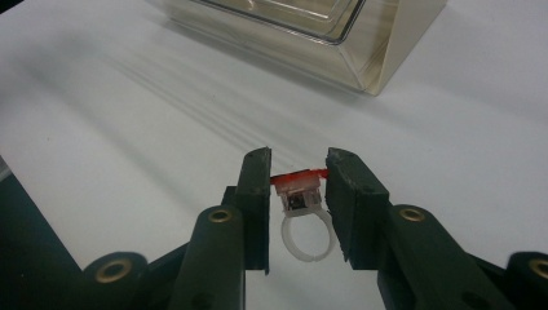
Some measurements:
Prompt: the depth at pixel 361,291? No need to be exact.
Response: About 0.15 meters.

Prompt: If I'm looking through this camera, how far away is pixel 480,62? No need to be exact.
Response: Around 0.21 meters.

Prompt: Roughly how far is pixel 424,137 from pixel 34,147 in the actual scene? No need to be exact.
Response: My estimate is 0.33 meters.

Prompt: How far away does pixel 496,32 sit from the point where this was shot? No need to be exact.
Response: I'd say 0.22 meters.

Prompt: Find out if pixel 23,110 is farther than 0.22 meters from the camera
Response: Yes.

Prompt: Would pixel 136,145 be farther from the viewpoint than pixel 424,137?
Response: Yes.

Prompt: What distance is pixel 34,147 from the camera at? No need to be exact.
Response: Estimated at 0.26 meters.

